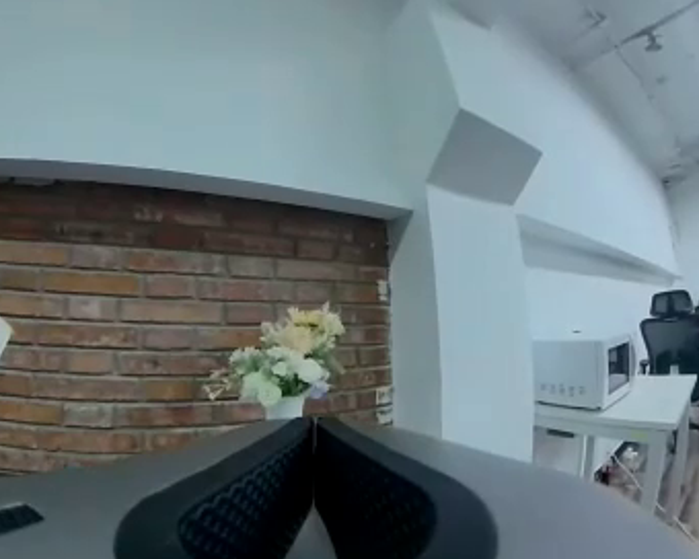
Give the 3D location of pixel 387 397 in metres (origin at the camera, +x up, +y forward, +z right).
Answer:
(-0.307, 0.787, 0.102)

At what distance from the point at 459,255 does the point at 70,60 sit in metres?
0.943

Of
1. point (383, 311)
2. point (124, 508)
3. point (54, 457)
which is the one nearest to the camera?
point (124, 508)

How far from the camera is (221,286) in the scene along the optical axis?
61.2cm

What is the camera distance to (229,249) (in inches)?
24.75

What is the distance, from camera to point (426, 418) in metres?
0.683

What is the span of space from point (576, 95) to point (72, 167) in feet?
8.214

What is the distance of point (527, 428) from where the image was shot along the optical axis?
0.791m

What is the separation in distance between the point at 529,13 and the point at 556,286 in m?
1.569

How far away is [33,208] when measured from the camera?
0.427m

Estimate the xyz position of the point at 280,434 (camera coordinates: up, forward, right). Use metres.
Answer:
(-0.052, 0.097, -0.022)

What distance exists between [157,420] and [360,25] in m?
1.141

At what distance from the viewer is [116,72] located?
16.87 inches

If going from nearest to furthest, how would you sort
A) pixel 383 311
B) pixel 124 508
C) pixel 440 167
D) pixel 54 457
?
pixel 124 508, pixel 54 457, pixel 440 167, pixel 383 311

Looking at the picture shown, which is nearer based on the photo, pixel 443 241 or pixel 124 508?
pixel 124 508

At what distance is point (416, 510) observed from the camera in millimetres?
64

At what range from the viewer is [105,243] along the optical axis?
50.1 centimetres

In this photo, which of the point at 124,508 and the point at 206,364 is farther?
the point at 206,364

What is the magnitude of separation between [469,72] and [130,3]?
81.4cm

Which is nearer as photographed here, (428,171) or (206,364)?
(206,364)

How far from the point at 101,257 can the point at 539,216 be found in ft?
4.137

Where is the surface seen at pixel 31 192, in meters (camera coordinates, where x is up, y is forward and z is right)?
(0.172, 0.425, -0.630)

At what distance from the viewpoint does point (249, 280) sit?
0.644 metres
